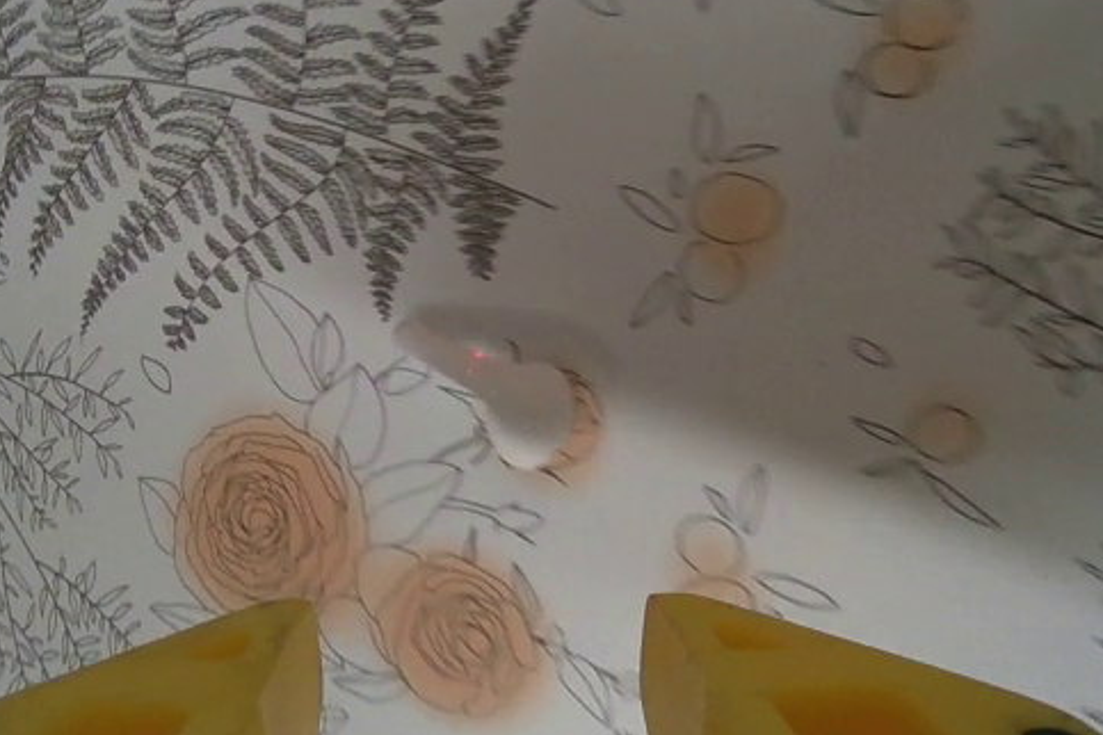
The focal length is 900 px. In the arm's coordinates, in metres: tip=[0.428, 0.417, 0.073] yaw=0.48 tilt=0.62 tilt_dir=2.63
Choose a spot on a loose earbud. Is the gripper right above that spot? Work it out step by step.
Loose earbud: pixel (508, 380)
Where the gripper would land: (598, 543)
Offset right in the image: about -0.014 m
Offset up in the image: about 0.025 m
Image right, in the arm's axes = (cos(yaw), sin(yaw)) = (cos(0.48), sin(0.48)) = (0.887, 0.462)
Image up, in the arm's axes = (-sin(yaw), cos(yaw)) = (-0.462, 0.887)
Move = offset right * image right + offset up * image up = -0.014 * (0.887, 0.462) + 0.025 * (-0.462, 0.887) = (-0.024, 0.016) m
Target = tip + move = (0.428, 0.417) + (-0.024, 0.016) = (0.404, 0.433) m
Distance to move = sqrt((-0.024)^2 + 0.016^2) = 0.029 m
Lined up (within 0.02 m)? 0.029 >= 0.02, so no
